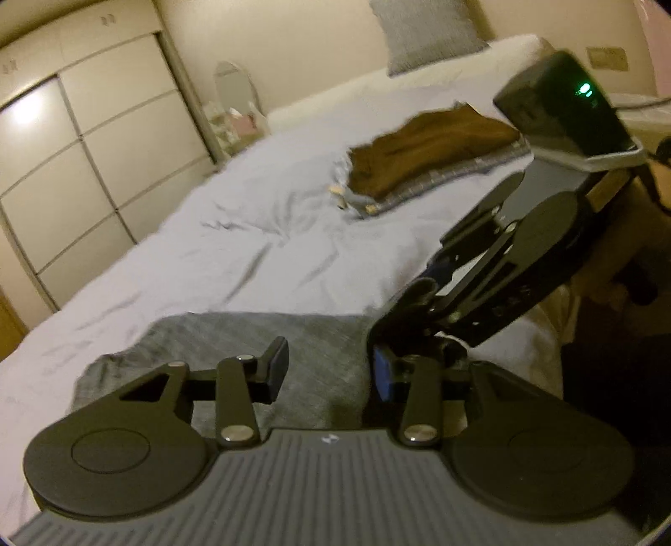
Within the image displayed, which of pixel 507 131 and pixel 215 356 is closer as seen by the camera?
pixel 215 356

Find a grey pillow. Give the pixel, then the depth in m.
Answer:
(424, 33), 0.859 m

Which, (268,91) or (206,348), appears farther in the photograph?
(268,91)

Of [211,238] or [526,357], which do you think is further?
[211,238]

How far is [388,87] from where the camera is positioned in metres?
1.061

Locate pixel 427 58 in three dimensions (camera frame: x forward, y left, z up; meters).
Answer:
(0.910, -0.345, 0.769)

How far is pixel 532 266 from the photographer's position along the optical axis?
0.332 feet

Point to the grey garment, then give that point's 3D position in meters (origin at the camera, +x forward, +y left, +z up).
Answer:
(251,344), at (0.250, 0.068, -0.062)

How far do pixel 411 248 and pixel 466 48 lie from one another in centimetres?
98.8

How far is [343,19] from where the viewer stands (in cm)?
114.1

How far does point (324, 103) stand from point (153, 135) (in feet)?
4.951

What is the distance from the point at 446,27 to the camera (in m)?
0.802

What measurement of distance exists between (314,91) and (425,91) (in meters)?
0.858

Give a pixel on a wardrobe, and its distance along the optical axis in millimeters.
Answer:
(75, 159), 1536 millimeters

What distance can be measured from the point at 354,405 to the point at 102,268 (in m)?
2.303

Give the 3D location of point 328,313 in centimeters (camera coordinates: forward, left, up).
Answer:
(26.5, 0.4, -3.7)

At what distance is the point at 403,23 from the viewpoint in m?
0.884

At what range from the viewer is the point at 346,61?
1.295 m

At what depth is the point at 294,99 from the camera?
5.390 feet

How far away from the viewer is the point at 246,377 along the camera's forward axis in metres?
0.093
